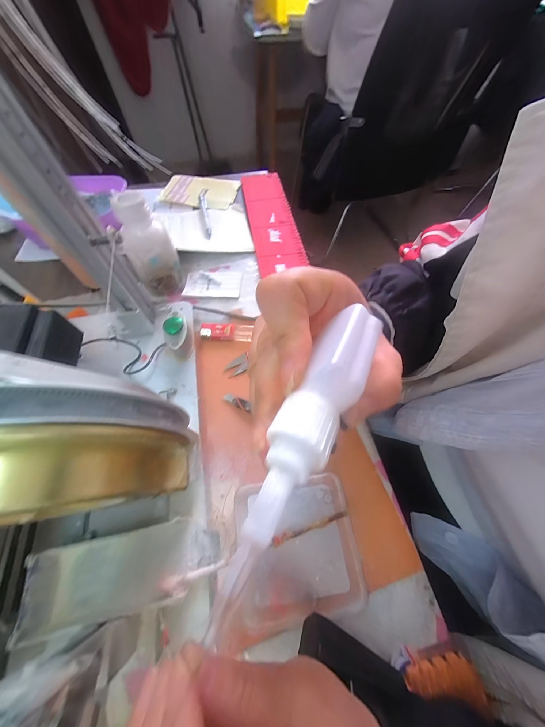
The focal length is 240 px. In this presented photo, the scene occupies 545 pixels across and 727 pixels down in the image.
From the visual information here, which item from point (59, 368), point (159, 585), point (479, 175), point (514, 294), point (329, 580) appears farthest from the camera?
point (479, 175)

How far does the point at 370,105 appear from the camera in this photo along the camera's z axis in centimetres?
84.6

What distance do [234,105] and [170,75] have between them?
333 mm

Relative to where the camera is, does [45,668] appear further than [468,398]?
No

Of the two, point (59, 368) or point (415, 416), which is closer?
point (59, 368)

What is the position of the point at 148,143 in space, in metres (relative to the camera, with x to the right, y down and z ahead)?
(-0.742, -1.318, 1.422)

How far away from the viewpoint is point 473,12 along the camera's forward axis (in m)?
0.595

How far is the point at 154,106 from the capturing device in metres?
1.235

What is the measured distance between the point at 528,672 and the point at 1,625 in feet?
1.207

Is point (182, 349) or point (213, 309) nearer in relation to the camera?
point (182, 349)

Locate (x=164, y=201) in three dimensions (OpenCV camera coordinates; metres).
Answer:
(-0.215, -0.323, 0.472)

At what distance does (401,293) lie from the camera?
22.0 cm

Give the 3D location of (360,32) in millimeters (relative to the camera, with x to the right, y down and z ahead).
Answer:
(254, -957, 685)

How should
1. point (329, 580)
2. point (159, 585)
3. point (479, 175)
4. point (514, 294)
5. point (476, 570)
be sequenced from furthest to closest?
point (479, 175) > point (476, 570) > point (329, 580) > point (159, 585) > point (514, 294)

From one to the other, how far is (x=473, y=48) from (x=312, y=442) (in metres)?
1.339

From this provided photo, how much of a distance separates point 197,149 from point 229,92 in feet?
1.205

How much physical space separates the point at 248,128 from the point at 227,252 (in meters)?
1.576

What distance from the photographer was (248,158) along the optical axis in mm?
1587

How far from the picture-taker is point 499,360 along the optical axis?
174 millimetres

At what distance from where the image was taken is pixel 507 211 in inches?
5.37

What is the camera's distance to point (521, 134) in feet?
0.418

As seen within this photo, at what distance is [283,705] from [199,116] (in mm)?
2000

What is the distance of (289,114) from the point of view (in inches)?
51.20
